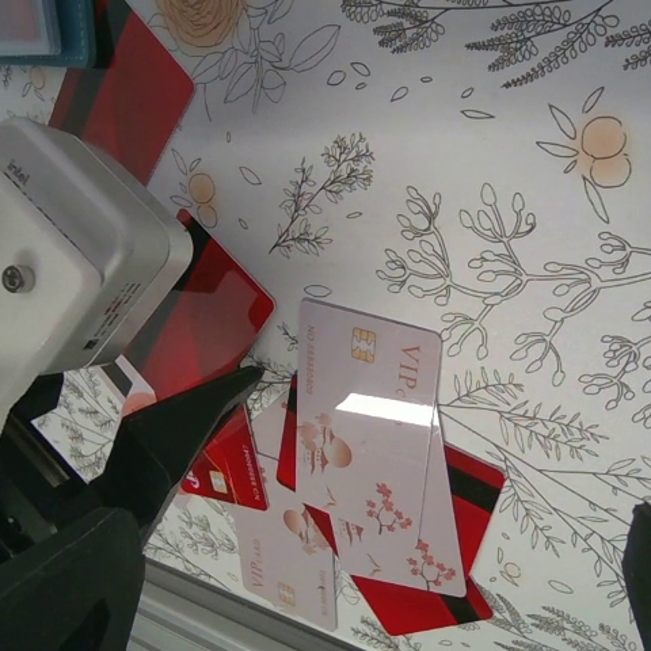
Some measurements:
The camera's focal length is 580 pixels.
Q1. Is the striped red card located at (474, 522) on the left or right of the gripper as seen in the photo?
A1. Right, I think.

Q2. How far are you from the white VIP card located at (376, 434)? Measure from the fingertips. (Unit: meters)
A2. 0.113 m in a straight line.

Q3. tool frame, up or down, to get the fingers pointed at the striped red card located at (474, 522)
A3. It's down.

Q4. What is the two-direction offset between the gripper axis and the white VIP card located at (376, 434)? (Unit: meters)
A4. Go 0.005 m to the left and 0.051 m down.

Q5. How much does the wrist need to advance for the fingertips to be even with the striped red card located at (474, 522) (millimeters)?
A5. It's 83 mm.

